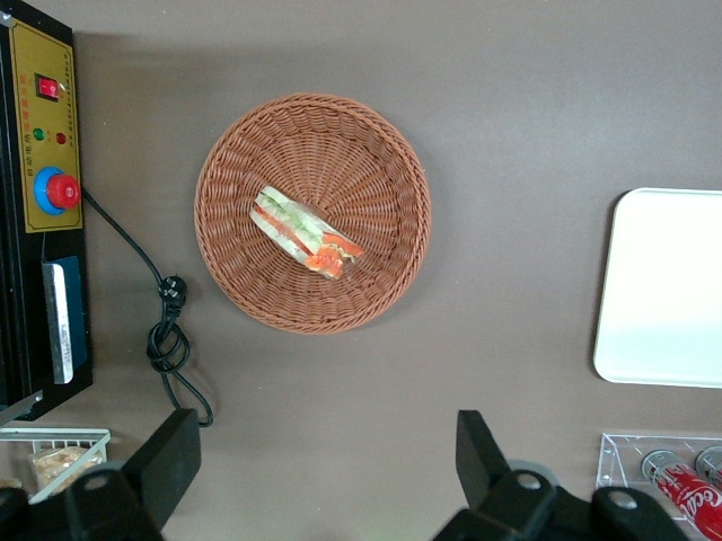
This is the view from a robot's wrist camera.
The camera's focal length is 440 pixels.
Q1. Measure pixel (x=305, y=386) to pixel (x=659, y=326), straight line. (Unit: inches)
A1. 19.5

Q2. Compute the depth of pixel (x=368, y=475) in camera coordinates. (Unit: inches)
A2. 25.6

Q3. depth check: pixel (x=20, y=365) vs pixel (x=659, y=326), which is farther
A3. pixel (x=659, y=326)

Q4. Is pixel (x=660, y=150) less than 30in out from the lens? Reply YES or NO.
A4. YES.

